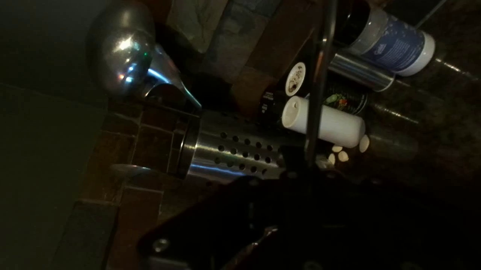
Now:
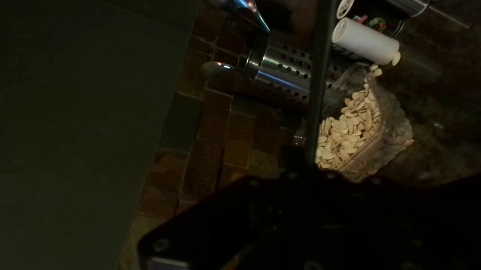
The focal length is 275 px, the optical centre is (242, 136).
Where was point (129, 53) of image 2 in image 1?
[8, 150]
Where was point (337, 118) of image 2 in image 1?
hidden
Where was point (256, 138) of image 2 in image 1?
hidden
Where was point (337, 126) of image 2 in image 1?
hidden
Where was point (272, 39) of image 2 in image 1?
[205, 124]
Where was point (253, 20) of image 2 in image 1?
[181, 97]
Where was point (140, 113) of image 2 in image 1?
[13, 246]
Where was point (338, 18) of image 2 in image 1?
[288, 95]
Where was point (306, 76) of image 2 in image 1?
[254, 169]
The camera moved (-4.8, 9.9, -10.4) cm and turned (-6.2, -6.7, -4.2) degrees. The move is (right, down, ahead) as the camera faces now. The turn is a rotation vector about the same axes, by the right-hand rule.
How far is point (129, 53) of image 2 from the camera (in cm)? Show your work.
Match in image 1: (8, 150)
Lens distortion: small
Corrected for the turn = (8, 150) rotated by (6.2, 6.7, 4.2) degrees = (59, 106)
Shift in x = 59 - 129 = -70 px
Pixels from centre = 59 - 242 = -183 px
Depth = (focal length * move right - pixels from centre * move ahead) / shift = (275 * (-4.8) - (-183) * (-10.4)) / (-70) = (-1320 - 1903.2) / (-70) = -3223.2 / (-70) = 46.0 cm
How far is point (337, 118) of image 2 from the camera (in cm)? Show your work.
Match in image 1: hidden, so can't triangulate
Estimated depth: about 43.4 cm
